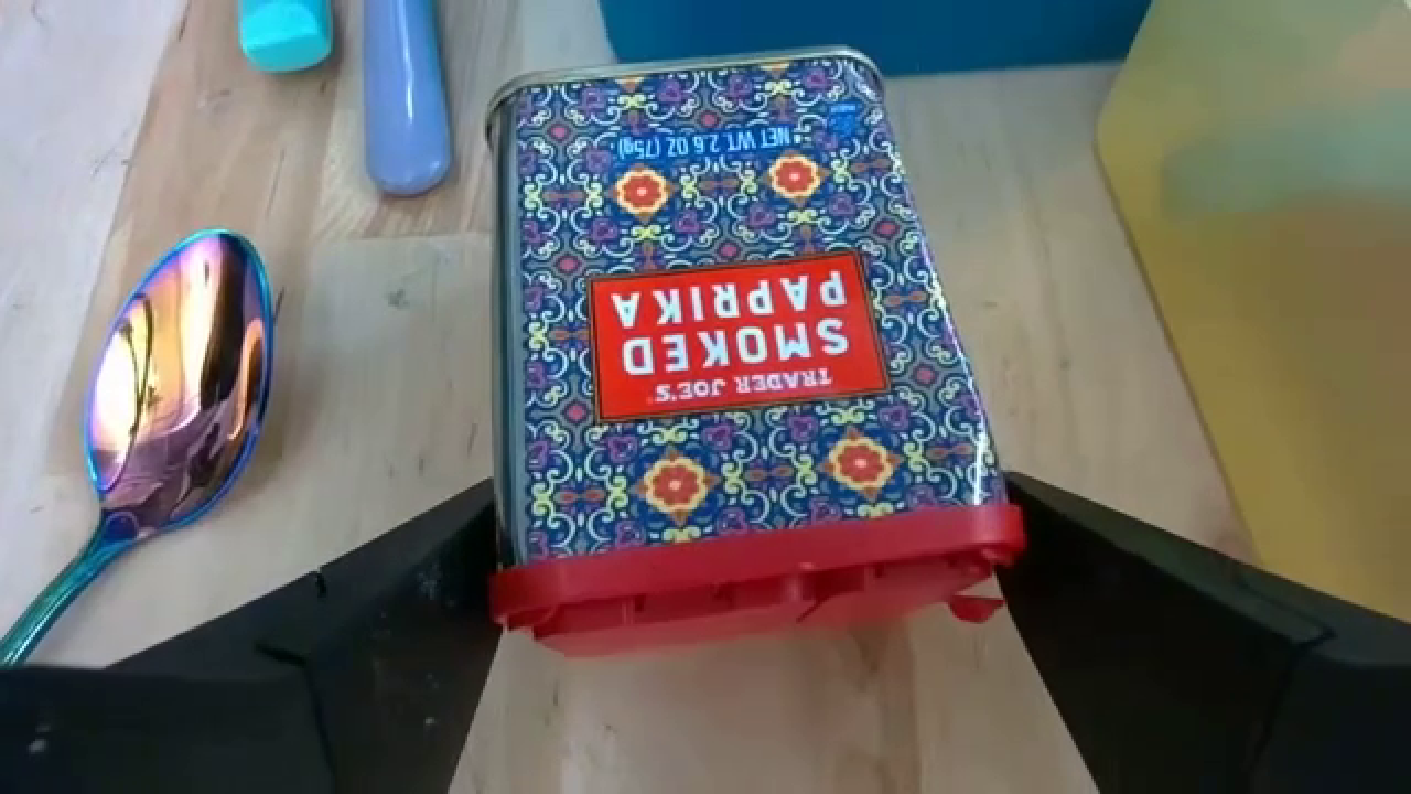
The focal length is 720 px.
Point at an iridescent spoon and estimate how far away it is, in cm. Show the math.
Location: (166, 398)
Edges: (84, 436), (230, 485)
Apparent span = sqrt((230 - 84)^2 + (485 - 436)^2) = 154 px
True span ≈ 2.5 cm
Distance = focal length * true span / apparent span = 720 * 2.5 / 154 = 11.7 cm
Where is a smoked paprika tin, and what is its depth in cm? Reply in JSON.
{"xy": [739, 331], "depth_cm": 8.7}
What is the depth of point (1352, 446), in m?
0.101
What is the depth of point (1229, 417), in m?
0.128
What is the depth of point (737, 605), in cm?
8.0
